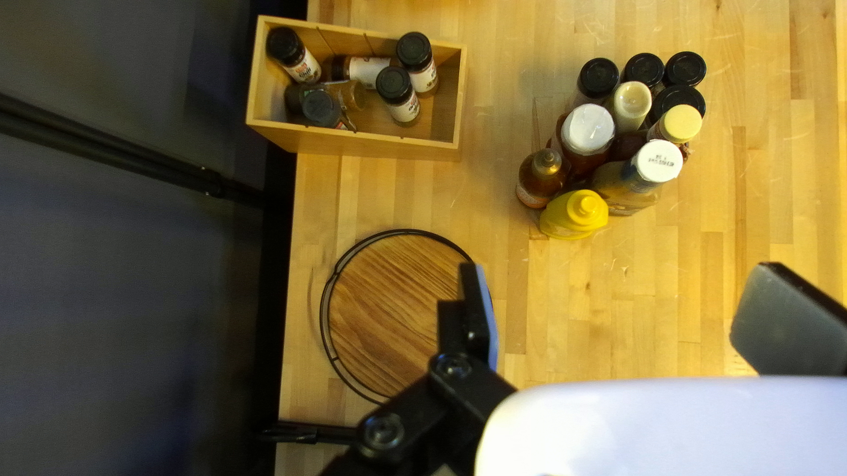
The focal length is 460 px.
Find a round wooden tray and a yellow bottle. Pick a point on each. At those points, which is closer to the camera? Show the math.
Round wooden tray: at (395, 275), depth: about 65.4 cm
Yellow bottle: at (575, 213), depth: about 51.7 cm
Comparison: 51.7 < 65.4
Answer: yellow bottle
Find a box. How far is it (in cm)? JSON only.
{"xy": [363, 143], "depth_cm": 62.9}
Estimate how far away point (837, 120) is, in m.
0.611
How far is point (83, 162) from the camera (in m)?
0.538
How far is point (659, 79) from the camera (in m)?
0.544
